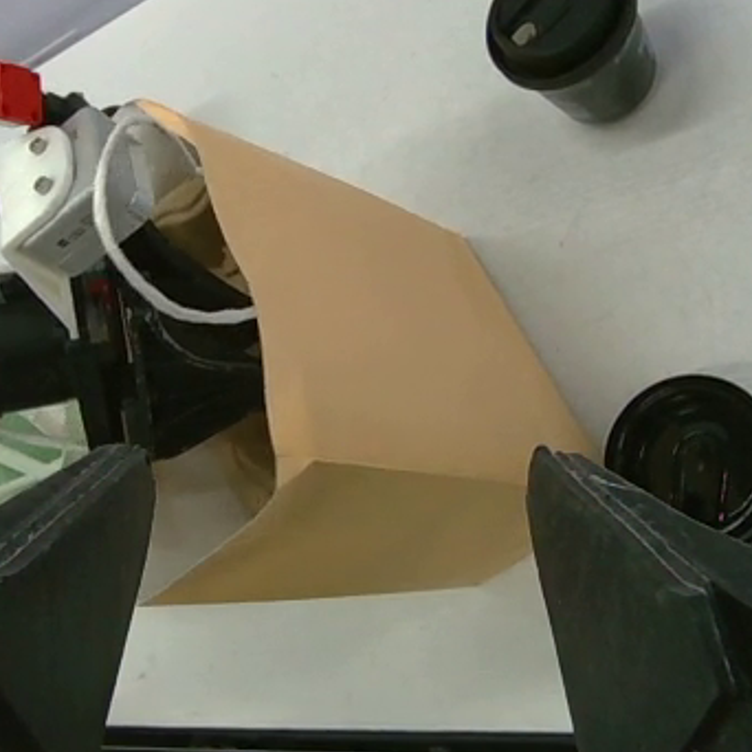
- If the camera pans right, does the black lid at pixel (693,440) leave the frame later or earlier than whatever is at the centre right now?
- Later.
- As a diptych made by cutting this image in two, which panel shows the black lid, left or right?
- Right.
